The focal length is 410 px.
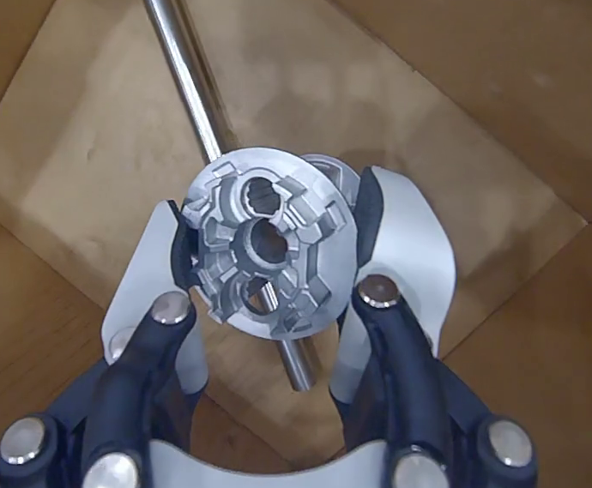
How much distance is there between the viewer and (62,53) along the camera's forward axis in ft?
0.71

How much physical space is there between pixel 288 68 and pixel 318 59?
16mm

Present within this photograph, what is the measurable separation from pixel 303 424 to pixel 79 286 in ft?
0.52

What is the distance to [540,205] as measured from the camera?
0.684 feet

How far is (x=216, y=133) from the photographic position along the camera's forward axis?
203mm

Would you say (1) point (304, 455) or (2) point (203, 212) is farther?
(1) point (304, 455)

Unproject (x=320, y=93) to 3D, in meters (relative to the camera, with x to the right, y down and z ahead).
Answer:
(0.012, -0.074, 0.204)

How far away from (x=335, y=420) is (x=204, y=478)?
0.685 feet

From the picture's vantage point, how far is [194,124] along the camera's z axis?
20.0 centimetres

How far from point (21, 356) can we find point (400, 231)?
19.6 centimetres

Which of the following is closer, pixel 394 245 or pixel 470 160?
pixel 394 245

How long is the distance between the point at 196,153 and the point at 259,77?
0.05 m

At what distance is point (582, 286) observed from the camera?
19.1 cm

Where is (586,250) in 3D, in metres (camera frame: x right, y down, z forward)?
(0.140, 0.005, 0.201)

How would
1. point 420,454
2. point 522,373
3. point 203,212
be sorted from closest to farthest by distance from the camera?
point 420,454 < point 203,212 < point 522,373

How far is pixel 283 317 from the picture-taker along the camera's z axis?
0.434 feet

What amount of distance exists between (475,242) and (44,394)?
221 mm

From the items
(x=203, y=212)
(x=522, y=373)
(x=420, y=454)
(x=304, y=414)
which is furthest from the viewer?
(x=304, y=414)

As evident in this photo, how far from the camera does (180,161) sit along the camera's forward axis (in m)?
0.23

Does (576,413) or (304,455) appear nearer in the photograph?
(576,413)

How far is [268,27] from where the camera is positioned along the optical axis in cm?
19.6

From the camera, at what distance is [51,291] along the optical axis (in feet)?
0.78

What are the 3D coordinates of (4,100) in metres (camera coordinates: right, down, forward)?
(-0.172, -0.081, 0.227)
